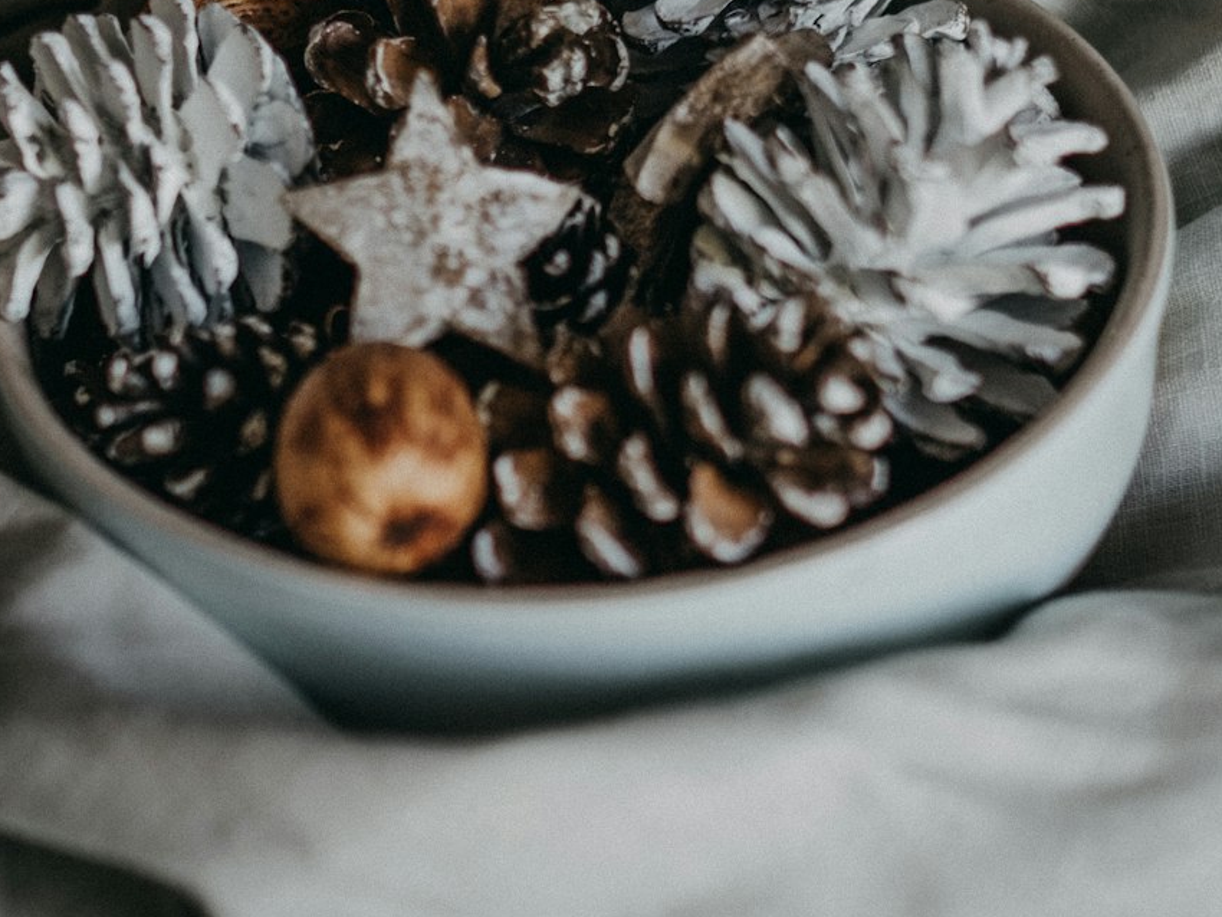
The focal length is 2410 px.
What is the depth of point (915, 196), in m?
0.423
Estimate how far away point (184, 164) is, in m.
0.451
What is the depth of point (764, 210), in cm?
43.9
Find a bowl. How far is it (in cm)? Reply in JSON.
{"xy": [693, 617], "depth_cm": 39.2}
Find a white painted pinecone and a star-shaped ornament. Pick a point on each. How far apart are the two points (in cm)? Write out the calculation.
White painted pinecone: at (923, 223), depth ≈ 42.4 cm
Star-shaped ornament: at (439, 237), depth ≈ 43.8 cm
Difference across the image ≈ 8.7 cm
Depth difference = 43.8 - 42.4 = 1.4 cm
Straight-line distance = √(difference across the image² + depth difference²) = √(8.7² + 1.4²) = 8.8 cm
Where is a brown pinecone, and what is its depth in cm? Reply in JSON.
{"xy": [680, 446], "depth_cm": 41.0}
